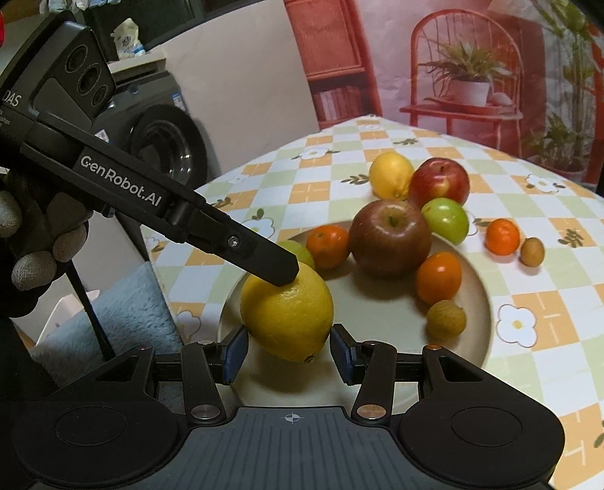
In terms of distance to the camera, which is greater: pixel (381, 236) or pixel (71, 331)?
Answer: Pixel (71, 331)
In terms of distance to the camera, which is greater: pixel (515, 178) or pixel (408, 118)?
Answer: Pixel (408, 118)
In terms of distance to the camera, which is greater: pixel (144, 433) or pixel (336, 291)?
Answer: Pixel (336, 291)
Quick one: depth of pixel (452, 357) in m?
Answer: 0.077 m
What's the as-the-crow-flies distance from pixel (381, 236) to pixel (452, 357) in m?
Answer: 0.125 m
